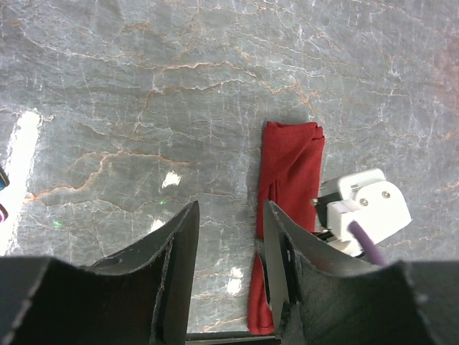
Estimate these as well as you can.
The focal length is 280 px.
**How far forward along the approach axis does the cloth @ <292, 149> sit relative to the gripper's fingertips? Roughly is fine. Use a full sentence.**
Moving straight along its axis, the tool tip reaches the level of the cloth @ <292, 149> after 15 cm.

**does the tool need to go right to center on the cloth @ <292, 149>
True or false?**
True.

